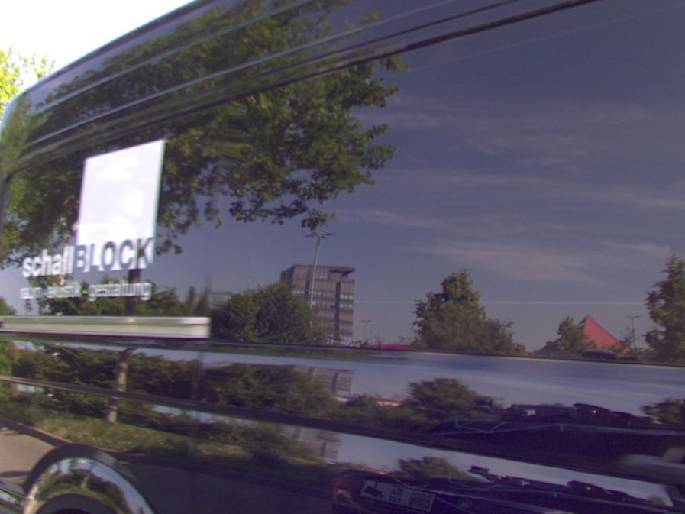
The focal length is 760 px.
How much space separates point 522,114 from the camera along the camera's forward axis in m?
1.62

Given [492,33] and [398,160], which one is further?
[398,160]

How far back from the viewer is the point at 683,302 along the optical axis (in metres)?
1.36

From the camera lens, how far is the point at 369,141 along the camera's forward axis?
190cm

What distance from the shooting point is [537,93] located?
1.63 m

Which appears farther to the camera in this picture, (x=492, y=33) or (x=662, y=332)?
(x=492, y=33)

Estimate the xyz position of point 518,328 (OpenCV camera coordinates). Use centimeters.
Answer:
(36, 14, 154)

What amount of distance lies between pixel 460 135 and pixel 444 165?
7 cm

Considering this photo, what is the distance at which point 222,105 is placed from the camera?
2307 mm

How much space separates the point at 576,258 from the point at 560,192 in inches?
5.2

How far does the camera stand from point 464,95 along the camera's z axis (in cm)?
172

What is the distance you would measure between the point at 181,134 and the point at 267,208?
21.5 inches

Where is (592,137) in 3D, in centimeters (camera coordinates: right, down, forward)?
(50, -23, 154)

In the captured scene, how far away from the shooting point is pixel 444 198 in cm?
176

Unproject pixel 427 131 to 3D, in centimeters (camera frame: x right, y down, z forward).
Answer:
(21, -29, 188)

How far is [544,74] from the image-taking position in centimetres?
156

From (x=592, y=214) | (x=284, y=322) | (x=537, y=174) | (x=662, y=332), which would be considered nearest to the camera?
(x=662, y=332)

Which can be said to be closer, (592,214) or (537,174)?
(592,214)

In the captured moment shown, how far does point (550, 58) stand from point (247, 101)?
841mm

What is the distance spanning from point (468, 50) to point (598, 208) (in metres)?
0.51

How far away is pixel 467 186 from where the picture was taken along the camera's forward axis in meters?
1.72

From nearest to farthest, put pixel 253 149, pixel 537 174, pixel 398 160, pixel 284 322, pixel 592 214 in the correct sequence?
pixel 592 214
pixel 537 174
pixel 398 160
pixel 284 322
pixel 253 149

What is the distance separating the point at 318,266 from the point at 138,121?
1.01m
